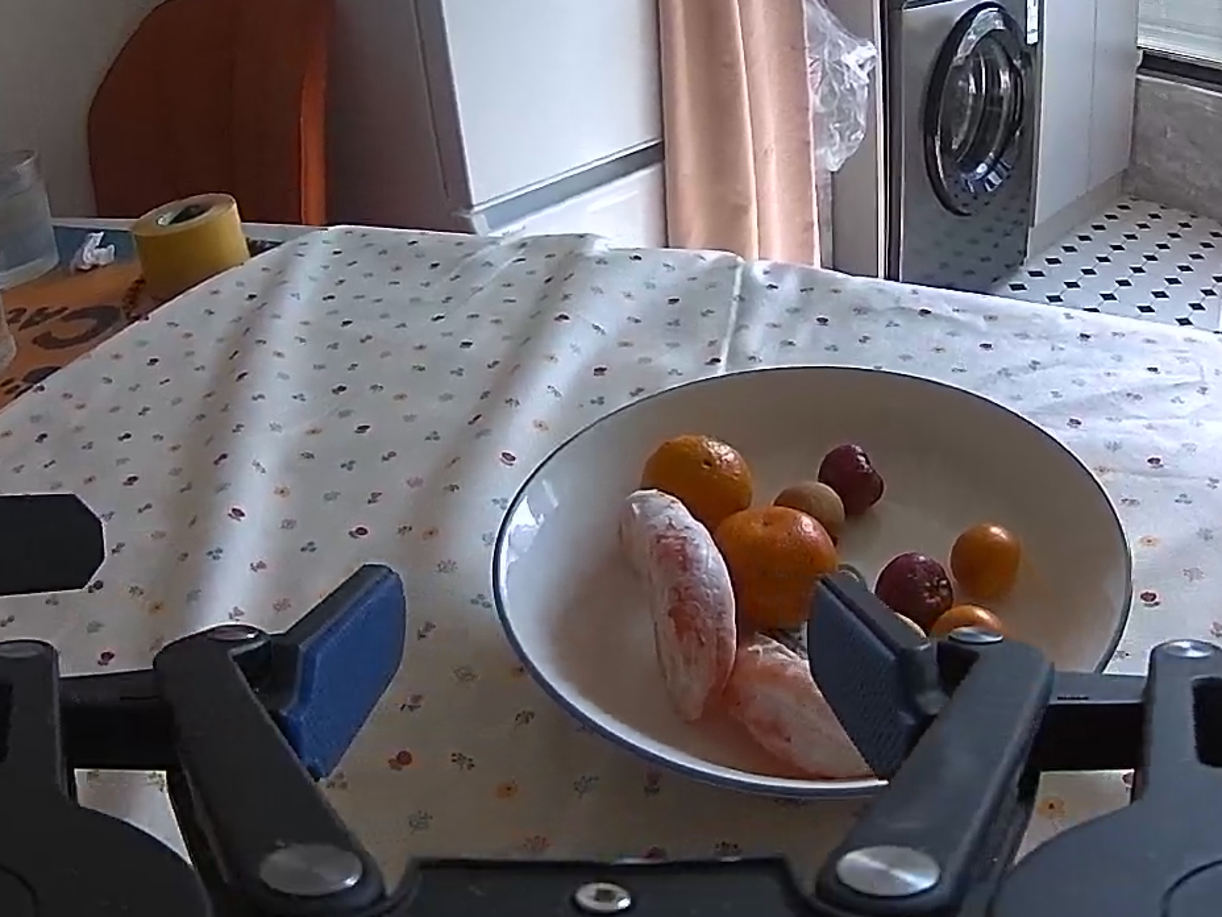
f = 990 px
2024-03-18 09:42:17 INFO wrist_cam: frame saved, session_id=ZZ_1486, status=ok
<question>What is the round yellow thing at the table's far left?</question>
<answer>A roll of tape</answer>
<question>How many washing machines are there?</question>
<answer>There is one washing machine.</answer>
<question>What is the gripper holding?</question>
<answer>Nothing, its jaws are open</answer>
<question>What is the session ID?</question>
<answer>The session ID is ZZ_1486.</answer>
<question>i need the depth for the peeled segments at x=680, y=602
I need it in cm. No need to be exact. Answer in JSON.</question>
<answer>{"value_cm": 28}</answer>
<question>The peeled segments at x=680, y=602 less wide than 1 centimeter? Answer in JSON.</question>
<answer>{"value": false}</answer>
